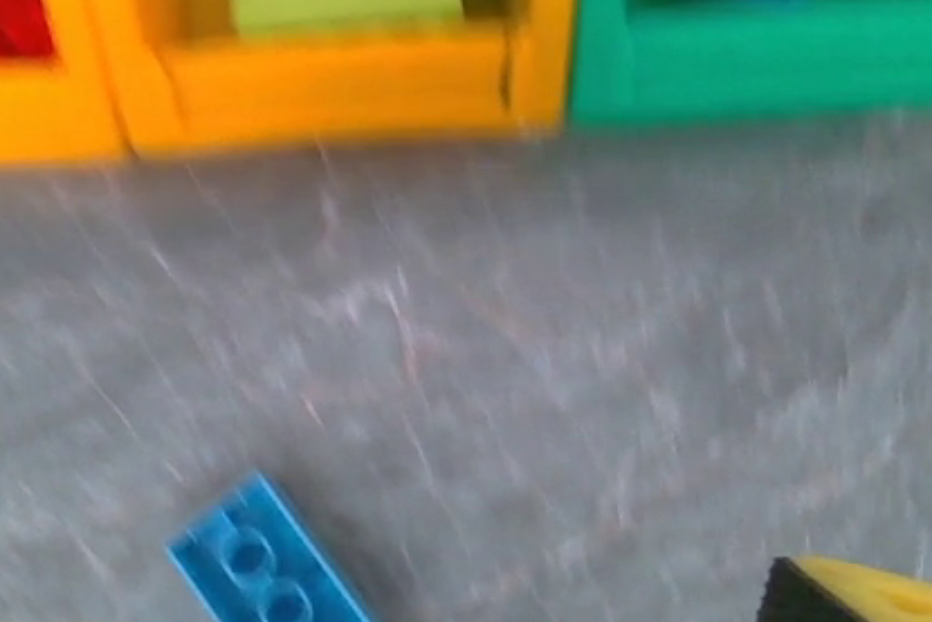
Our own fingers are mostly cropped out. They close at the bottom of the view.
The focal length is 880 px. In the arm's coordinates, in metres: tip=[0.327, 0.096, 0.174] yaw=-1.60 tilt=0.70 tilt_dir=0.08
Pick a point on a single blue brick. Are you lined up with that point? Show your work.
Single blue brick: pixel (288, 614)
Going straight down, the gripper lands at: (408, 527)
Gap right in the picture ≈ -0.029 m
Gap up in the picture ≈ -0.021 m
Picture right, in the arm's axes = (cos(yaw), sin(yaw)) = (cos(-1.60), sin(-1.60)) = (-0.029, -1.000)
Picture up, in the arm's axes = (-sin(yaw), cos(yaw)) = (1.000, -0.029)
Move = gap right · picture right + gap up · picture up = -0.029 · (-0.029, -1.000) + (-0.021) · (1.000, -0.029) = (-0.020, 0.030) m
Goal = tip + move = (0.327, 0.096) + (-0.020, 0.030) = (0.307, 0.126) m
Distance to move = √((-0.020)² + 0.030²) = 0.036 m
Lined up (within 0.02 m)? 0.036 ≥ 0.02, so no
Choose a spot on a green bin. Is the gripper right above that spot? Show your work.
Green bin: pixel (796, 72)
Going straight down, the gripper lands at: (408, 527)
Gap right in the picture ≈ 0.106 m
Gap up in the picture ≈ 0.118 m
Picture right, in the arm's axes = (cos(yaw), sin(yaw)) = (cos(-1.60), sin(-1.60)) = (-0.029, -1.000)
Picture up, in the arm's axes = (-sin(yaw), cos(yaw)) = (1.000, -0.029)
Move = gap right · picture right + gap up · picture up = 0.106 · (-0.029, -1.000) + 0.118 · (1.000, -0.029) = (0.115, -0.109) m
Goal = tip + move = (0.327, 0.096) + (0.115, -0.109) = (0.442, -0.013) m
Distance to move = √(0.115² + (-0.109)²) = 0.158 m
Lined up (within 0.02 m)? 0.158 ≥ 0.02, so no
